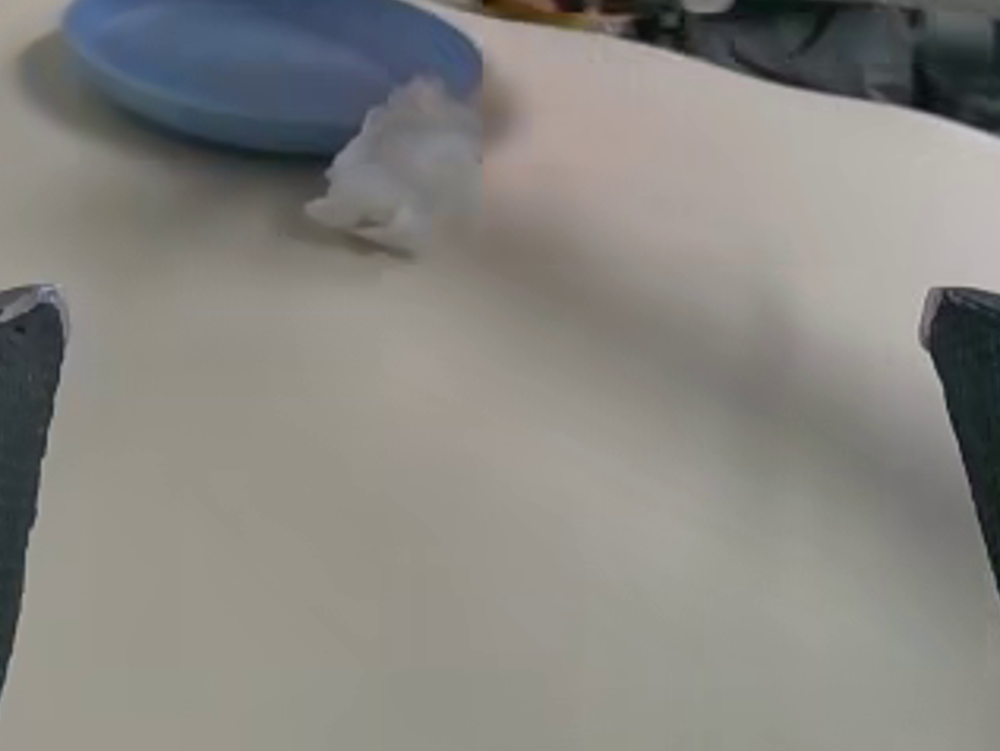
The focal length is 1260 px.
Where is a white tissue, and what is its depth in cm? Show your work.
Pixel: (405, 175)
Edges: (357, 138), (461, 210)
Apparent size = √((461 − 357)² + (210 − 138)²) = 126 px
Physical size ≈ 4.6 cm
Depth = focal length × physical size ÷ apparent size = 1260 × 4.6 ÷ 126 = 46.0 cm
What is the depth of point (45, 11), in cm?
63.6
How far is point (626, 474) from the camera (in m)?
0.358
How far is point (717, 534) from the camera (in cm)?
34.0
